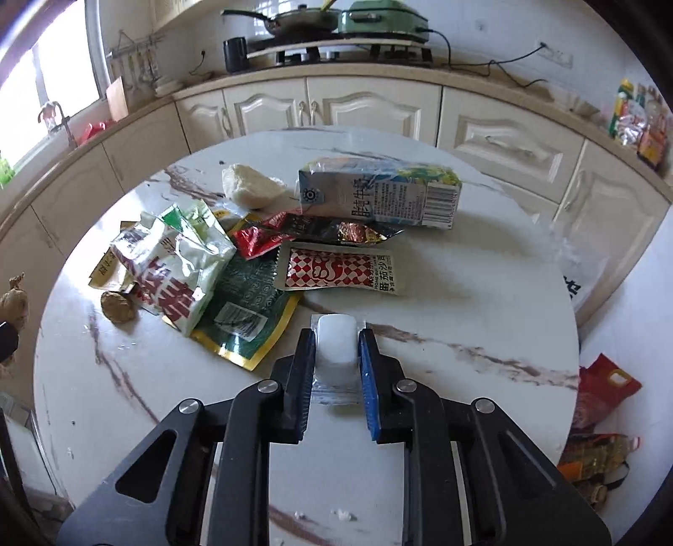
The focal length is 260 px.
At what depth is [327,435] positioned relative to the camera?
110mm

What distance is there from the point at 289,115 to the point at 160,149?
772 millimetres

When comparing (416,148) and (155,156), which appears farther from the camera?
(155,156)

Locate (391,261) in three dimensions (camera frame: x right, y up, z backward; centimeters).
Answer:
(4.0, 0.7, -17.7)

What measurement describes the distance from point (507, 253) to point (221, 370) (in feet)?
0.739

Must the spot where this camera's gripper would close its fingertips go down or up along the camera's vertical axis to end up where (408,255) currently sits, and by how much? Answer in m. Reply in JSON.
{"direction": "up", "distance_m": 0.047}

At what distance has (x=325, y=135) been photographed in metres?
0.355

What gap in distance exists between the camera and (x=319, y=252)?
0.172 meters

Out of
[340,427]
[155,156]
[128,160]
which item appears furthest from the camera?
[155,156]

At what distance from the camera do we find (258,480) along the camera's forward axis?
0.042 metres

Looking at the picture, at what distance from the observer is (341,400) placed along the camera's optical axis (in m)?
0.113

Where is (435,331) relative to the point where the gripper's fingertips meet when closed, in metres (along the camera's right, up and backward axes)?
(0.060, 0.001, -0.014)

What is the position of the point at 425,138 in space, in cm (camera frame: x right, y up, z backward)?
(25.9, 37.0, -62.6)

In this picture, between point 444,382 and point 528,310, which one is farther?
point 528,310

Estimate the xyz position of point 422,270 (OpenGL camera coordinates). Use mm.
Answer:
(62, 0, -174)

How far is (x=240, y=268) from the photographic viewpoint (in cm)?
17.2

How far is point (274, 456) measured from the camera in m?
0.103

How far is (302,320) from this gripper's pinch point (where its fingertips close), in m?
0.033

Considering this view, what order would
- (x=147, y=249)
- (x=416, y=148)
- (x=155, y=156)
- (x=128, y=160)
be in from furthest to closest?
(x=155, y=156), (x=128, y=160), (x=416, y=148), (x=147, y=249)

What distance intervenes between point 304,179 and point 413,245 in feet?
0.315

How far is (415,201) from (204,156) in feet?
1.137

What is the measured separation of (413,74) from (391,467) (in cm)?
73.9

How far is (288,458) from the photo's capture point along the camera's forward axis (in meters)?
0.103

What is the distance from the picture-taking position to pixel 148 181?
33.1cm

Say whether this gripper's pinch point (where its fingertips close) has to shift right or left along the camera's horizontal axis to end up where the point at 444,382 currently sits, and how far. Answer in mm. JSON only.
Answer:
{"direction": "right", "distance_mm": 59}

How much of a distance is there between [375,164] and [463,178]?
136 millimetres
